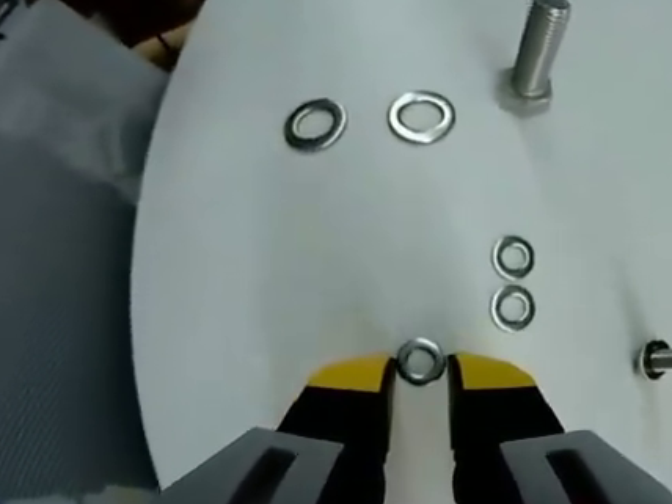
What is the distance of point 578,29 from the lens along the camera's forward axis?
0.509 ft

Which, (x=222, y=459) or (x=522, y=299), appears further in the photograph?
(x=522, y=299)

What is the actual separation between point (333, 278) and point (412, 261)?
0.035 meters

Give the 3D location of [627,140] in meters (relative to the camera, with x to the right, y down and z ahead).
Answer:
(0.159, -0.059, 0.124)

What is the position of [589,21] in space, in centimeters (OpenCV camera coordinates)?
(19.0, -18.0, 15.5)

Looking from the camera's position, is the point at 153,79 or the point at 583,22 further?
the point at 153,79

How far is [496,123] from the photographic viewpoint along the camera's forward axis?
148 mm

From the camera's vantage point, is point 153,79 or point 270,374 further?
point 153,79

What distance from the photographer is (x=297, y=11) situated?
225mm

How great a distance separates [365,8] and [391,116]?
122 mm

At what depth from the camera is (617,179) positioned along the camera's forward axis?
0.121 meters

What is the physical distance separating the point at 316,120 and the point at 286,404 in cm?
14.5

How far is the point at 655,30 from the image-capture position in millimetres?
137

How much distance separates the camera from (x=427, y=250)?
5.43 inches

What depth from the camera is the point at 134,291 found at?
0.174 meters

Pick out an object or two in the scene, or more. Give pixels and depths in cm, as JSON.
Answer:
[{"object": "small washer", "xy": [421, 363], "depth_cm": 12.5}]

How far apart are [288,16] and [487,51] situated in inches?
6.53

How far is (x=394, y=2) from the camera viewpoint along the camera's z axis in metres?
0.202
